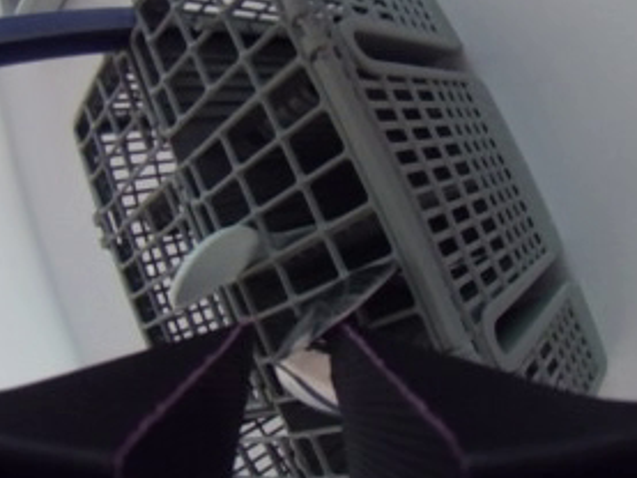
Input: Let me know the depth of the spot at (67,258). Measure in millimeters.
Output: About 565 mm.
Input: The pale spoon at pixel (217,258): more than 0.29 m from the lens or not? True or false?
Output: False.
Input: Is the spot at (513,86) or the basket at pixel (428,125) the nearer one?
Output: The basket at pixel (428,125).
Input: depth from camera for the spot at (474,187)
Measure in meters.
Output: About 0.175 m.
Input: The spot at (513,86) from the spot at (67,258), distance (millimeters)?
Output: About 527 mm.
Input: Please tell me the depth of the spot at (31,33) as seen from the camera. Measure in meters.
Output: About 0.152 m.
